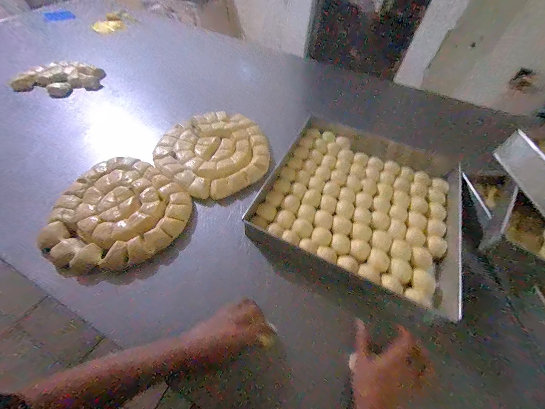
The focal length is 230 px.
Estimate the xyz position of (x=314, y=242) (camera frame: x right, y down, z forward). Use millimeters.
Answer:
(88, 79, 483)

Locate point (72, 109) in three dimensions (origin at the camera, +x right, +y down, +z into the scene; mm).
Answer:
(-688, -325, 792)

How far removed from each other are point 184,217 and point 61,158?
2.446 ft

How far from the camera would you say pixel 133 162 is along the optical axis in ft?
1.931

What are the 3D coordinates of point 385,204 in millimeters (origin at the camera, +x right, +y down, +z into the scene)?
(271, -1, 551)

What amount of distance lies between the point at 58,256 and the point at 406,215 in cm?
73.4

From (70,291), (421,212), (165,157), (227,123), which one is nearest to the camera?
(70,291)

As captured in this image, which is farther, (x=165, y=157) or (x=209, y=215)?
(x=165, y=157)

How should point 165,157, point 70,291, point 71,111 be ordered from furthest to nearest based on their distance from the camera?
1. point 71,111
2. point 165,157
3. point 70,291

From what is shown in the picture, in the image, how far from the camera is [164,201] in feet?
1.692

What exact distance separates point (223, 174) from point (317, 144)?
0.914 feet

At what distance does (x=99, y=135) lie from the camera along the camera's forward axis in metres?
0.955

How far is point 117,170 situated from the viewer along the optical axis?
1.873 ft

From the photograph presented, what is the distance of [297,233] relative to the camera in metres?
0.493

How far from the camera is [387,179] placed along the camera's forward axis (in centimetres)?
59.6

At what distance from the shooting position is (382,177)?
23.55 inches

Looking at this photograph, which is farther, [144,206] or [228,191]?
[228,191]

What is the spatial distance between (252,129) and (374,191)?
1.251 ft

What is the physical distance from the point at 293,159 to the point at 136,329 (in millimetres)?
494

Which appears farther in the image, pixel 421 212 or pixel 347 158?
pixel 347 158

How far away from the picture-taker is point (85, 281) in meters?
0.425

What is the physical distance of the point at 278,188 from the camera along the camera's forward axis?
55.3cm

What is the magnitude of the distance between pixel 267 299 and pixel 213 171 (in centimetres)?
33.1
